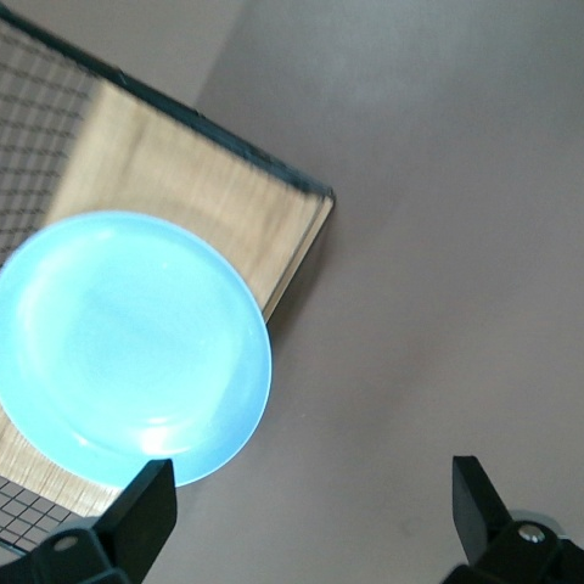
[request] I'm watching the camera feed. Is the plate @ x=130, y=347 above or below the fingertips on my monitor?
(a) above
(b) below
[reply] a
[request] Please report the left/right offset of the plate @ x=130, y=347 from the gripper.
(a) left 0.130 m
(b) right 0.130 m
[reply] a
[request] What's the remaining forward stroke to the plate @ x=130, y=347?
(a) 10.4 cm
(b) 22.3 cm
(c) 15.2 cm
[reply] c
